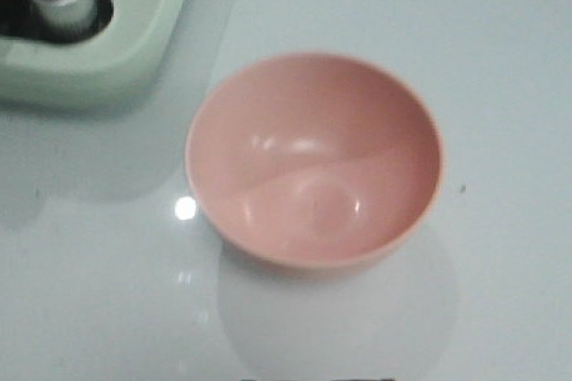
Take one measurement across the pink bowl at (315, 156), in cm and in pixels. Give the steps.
Real span ≈ 13.6 cm
Opposite edges: (186, 160), (442, 160)
Span in pixels = 442 − 186 = 256 px
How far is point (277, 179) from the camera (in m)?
0.365
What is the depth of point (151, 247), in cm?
35.8
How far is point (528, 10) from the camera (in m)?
0.462
